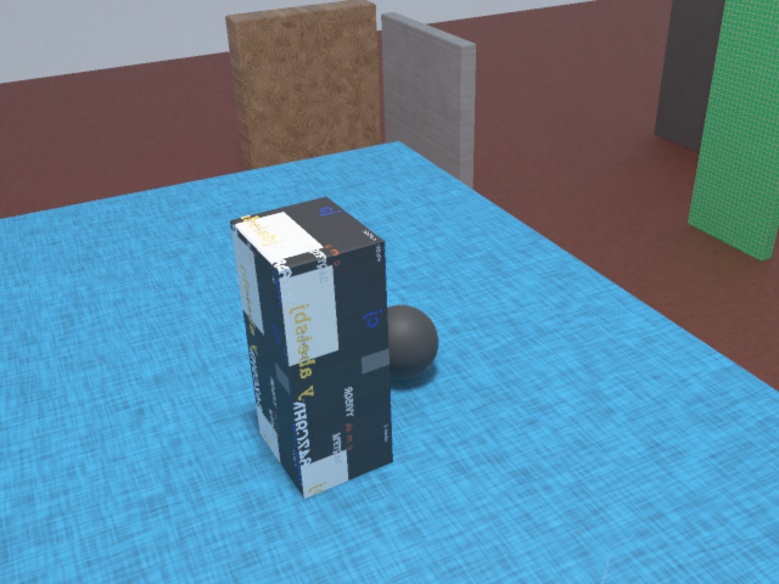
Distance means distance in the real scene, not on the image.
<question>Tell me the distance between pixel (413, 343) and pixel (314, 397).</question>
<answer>9 cm</answer>
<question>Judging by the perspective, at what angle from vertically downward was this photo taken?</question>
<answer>60 deg</answer>
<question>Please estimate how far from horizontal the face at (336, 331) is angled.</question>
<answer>90 deg</answer>
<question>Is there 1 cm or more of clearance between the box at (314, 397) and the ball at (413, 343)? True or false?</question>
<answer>true</answer>
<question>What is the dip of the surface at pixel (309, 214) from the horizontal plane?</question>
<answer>0 deg</answer>
